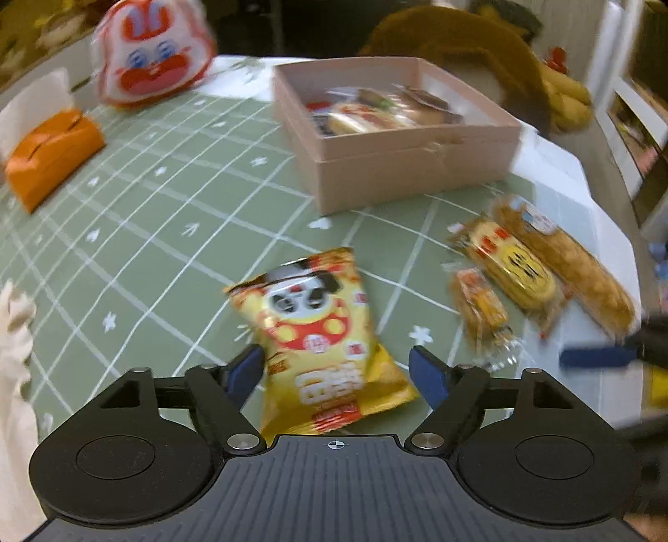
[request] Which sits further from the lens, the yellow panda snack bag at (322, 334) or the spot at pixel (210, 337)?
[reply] the spot at pixel (210, 337)
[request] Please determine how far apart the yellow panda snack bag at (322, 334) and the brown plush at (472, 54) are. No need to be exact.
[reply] ~0.72 m
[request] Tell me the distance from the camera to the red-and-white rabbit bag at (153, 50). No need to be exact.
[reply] ~0.33 m
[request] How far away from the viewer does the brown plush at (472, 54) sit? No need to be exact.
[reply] ~0.53 m
